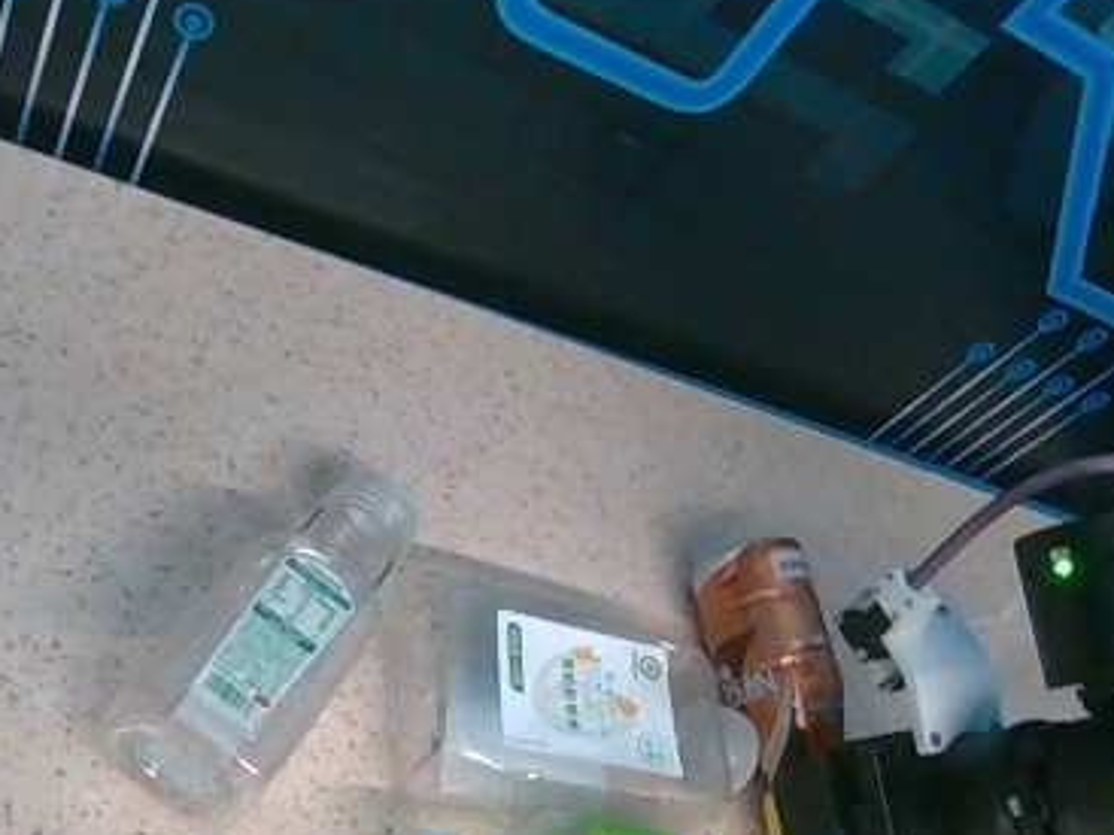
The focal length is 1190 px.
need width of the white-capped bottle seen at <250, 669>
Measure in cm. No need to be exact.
6 centimetres
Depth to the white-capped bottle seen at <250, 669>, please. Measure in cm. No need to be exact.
40 centimetres
